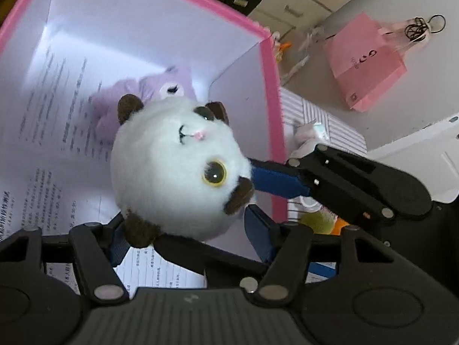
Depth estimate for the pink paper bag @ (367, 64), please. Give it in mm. 836 millimetres
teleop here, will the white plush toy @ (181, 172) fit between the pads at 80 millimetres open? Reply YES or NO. YES
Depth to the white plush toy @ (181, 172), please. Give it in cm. 10.8 centimetres
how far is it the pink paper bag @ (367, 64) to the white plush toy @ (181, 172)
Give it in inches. 40.0 inches
